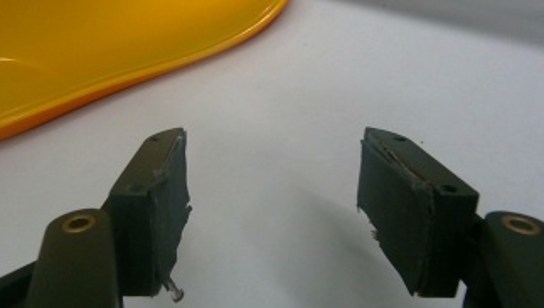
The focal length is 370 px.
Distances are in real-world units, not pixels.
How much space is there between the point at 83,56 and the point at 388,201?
14.6 cm

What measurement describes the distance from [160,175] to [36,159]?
0.108 meters

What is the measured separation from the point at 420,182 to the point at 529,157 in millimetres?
85

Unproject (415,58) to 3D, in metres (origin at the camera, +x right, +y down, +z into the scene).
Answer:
(0.063, -0.043, 0.166)

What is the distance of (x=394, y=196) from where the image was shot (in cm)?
8.4

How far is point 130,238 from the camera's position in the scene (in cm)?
7.0

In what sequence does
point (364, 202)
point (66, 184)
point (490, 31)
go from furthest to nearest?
1. point (490, 31)
2. point (66, 184)
3. point (364, 202)

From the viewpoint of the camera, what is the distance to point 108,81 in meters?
0.161

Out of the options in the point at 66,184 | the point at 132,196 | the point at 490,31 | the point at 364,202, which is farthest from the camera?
the point at 490,31

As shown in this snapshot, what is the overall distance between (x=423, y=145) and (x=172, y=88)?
10.9 cm

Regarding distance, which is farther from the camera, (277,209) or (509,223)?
(277,209)

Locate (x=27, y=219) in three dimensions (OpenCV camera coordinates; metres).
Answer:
(-0.094, 0.025, 0.134)

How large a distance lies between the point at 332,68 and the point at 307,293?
98 millimetres

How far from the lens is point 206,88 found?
0.542 feet

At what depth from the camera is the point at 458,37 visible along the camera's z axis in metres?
0.170

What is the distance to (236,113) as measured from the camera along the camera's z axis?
0.511 ft

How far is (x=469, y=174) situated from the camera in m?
0.133

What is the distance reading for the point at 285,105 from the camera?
0.512 ft

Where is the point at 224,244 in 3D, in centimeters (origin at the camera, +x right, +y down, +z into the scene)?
(-1.6, 3.1, 12.4)

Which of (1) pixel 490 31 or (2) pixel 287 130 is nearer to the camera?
(2) pixel 287 130

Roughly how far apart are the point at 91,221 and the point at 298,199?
0.079m

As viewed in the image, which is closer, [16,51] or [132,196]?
[132,196]

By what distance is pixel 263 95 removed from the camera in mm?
160
